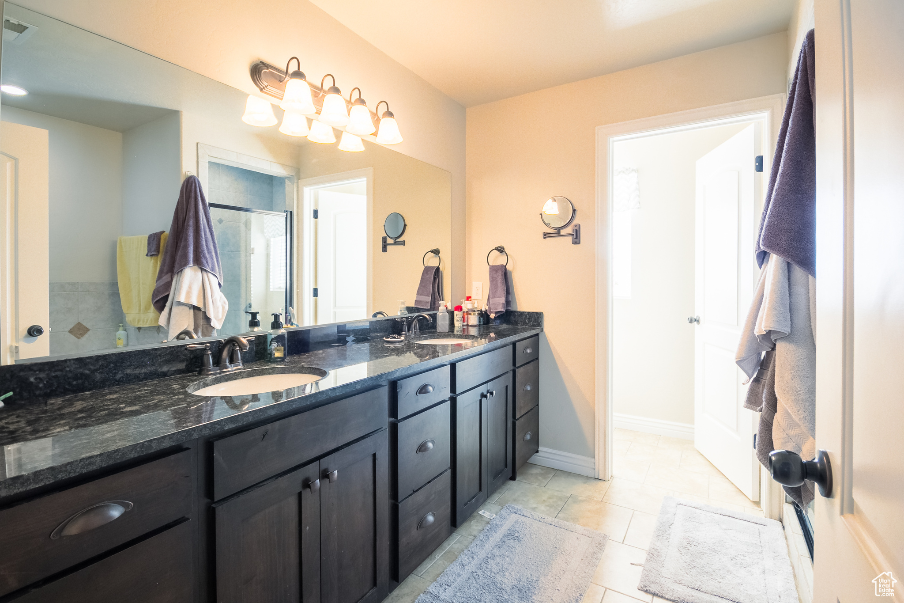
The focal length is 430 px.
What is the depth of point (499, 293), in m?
2.885
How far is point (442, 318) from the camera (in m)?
2.740
